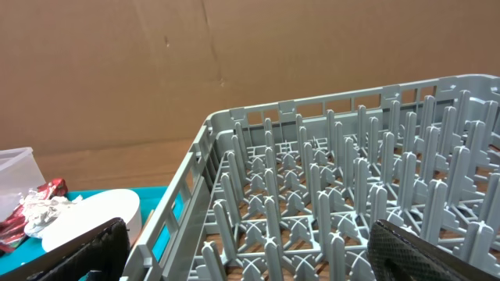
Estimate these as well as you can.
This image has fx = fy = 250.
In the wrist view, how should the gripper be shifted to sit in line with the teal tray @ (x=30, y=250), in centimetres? left by 32.2 centimeters, then down by 23.2 centimeters
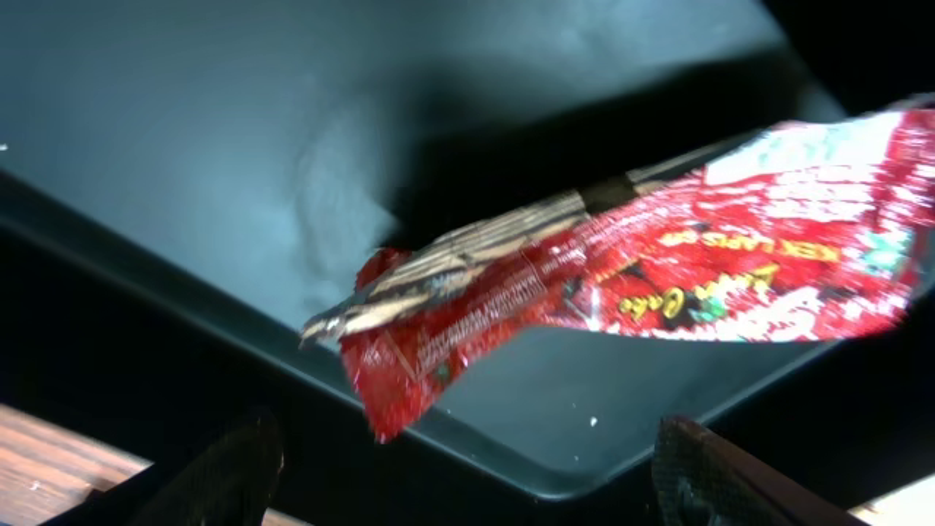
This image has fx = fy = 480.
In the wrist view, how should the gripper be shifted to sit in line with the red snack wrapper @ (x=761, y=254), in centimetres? right by 6.9 centimeters, then up by 2.6 centimeters
